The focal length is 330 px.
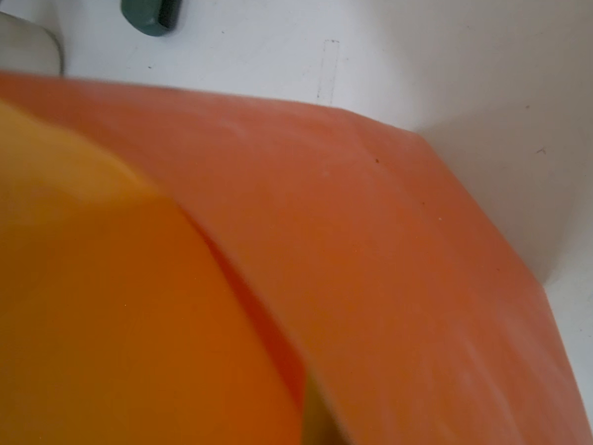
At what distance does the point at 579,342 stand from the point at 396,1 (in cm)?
25.2

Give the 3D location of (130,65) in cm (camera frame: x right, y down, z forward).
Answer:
(-14.4, -13.4, 35.0)

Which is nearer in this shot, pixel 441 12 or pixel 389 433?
pixel 389 433

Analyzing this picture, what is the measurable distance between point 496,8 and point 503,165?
96 millimetres

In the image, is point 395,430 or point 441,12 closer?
point 395,430

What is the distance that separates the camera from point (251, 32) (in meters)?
0.286

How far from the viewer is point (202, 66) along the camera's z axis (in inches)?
12.28

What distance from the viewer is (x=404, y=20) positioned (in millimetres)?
225

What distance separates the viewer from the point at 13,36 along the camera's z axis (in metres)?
0.363

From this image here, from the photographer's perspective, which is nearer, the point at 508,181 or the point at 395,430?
the point at 395,430

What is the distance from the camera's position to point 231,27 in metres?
0.295

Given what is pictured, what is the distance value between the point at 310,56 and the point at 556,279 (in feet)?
0.764

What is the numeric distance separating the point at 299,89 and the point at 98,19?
0.220 m

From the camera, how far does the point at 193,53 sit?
31.5 cm

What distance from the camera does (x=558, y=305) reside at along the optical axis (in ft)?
0.611

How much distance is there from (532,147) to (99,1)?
1.304 feet

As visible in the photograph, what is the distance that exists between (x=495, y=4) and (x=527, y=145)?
0.089 meters

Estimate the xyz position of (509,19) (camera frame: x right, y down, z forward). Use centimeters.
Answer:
(13.7, -12.4, 19.2)

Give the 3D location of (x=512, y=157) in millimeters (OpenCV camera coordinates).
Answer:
(143, -41, 195)

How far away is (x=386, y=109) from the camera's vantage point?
235 mm

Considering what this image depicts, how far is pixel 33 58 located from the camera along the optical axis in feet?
1.228
